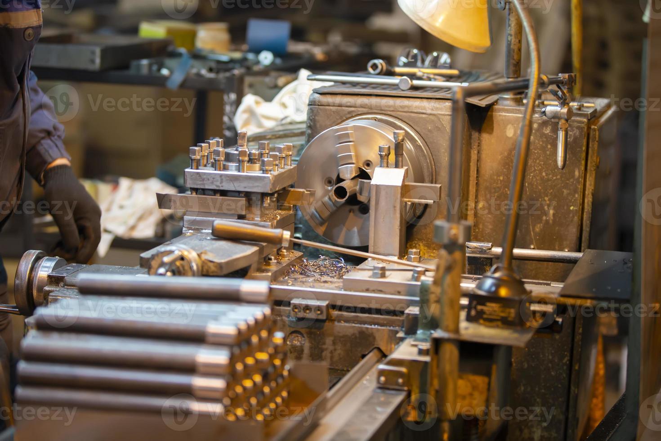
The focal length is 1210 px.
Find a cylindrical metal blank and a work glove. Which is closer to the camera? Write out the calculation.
Cylindrical metal blank: pixel (126, 352), depth ≈ 158.9 cm
Work glove: pixel (72, 214), depth ≈ 268.1 cm
Depths: 158.9 < 268.1
Answer: cylindrical metal blank
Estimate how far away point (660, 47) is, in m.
1.910
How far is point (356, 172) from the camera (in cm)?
212.5
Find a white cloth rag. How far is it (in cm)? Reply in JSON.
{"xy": [278, 107], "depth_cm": 285.5}
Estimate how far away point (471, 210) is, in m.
2.261
